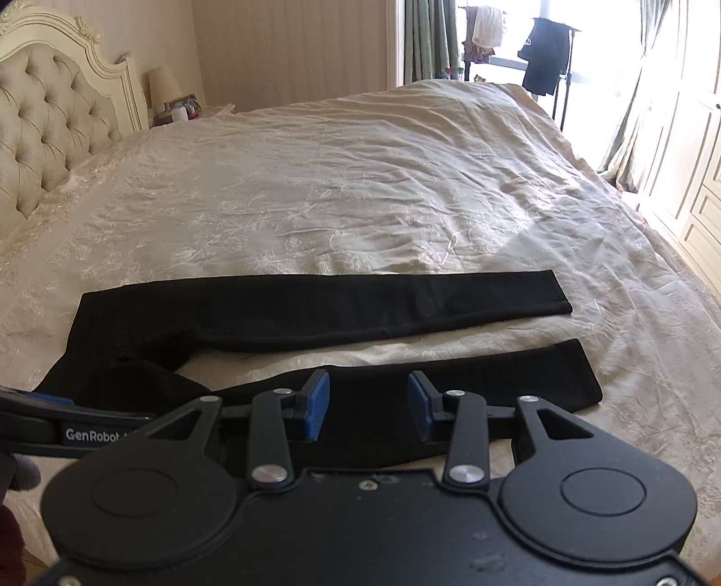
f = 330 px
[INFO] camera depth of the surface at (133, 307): 0.460 meters
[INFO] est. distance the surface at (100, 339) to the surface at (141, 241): 0.292 meters
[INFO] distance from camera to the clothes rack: 1.677 meters
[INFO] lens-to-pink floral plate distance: no pink floral plate in view
